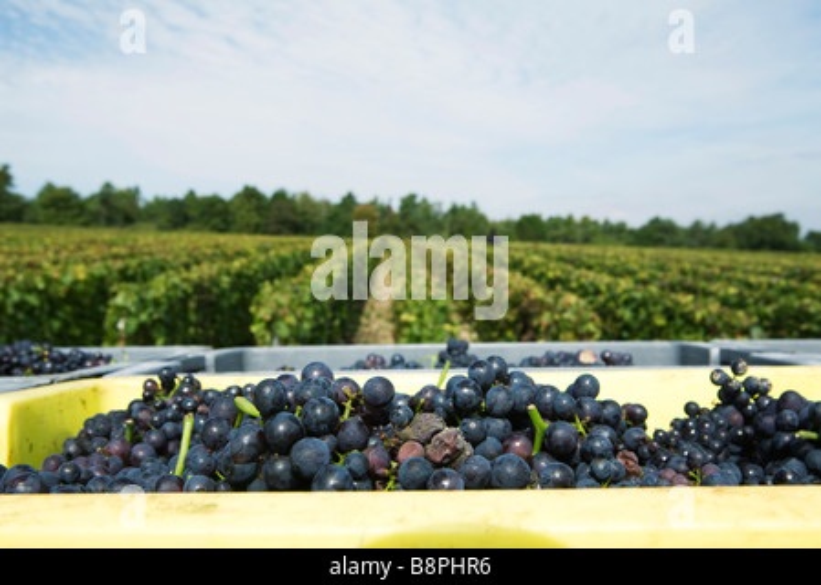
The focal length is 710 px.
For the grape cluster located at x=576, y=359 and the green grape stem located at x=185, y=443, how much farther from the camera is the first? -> It's 33.7 cm farther away.
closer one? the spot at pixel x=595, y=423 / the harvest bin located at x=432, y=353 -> The spot at pixel x=595, y=423 is closer to the camera.
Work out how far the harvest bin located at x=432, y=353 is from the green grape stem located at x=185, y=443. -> The distance is about 39.7 cm.
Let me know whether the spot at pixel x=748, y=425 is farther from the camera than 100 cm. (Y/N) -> N
